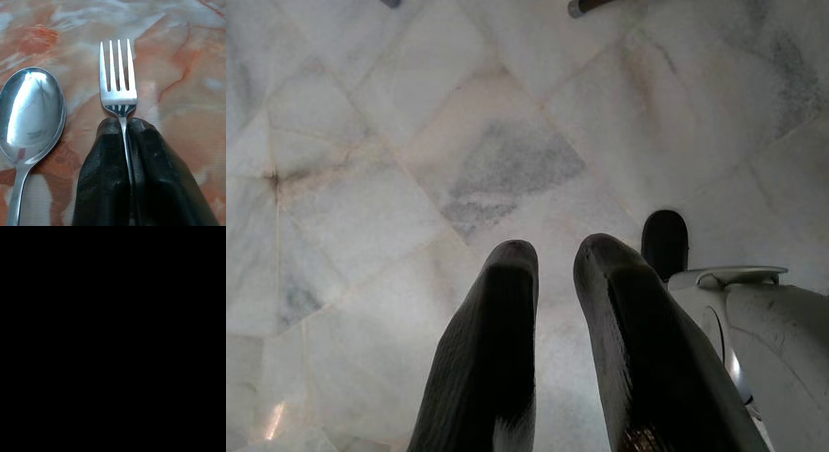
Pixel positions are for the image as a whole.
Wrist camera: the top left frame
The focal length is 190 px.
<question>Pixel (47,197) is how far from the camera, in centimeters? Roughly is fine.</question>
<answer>It's roughly 9 cm from the lens.</answer>
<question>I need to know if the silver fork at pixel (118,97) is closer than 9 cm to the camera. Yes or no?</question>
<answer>no</answer>
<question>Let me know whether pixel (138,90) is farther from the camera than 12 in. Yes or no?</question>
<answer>no</answer>
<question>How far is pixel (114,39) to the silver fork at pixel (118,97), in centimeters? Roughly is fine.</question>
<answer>Close to 6 cm.</answer>
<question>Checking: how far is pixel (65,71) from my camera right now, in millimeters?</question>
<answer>It's about 137 mm away.</answer>
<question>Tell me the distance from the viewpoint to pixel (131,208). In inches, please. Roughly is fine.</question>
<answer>Roughly 3 in from the viewpoint.</answer>
